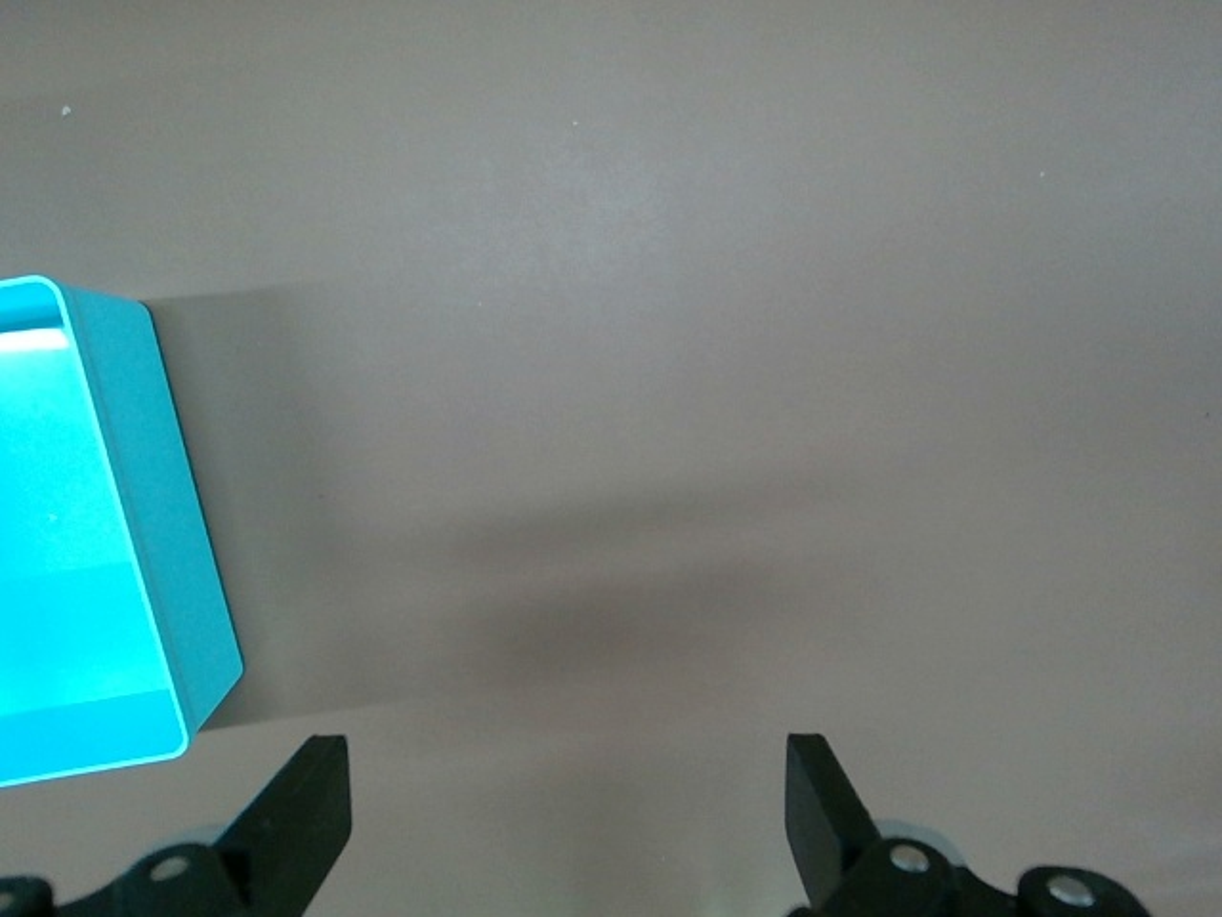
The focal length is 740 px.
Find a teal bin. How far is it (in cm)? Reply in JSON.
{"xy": [121, 658], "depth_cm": 58.8}
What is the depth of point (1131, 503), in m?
0.582
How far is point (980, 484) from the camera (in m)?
0.576
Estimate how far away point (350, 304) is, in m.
0.541
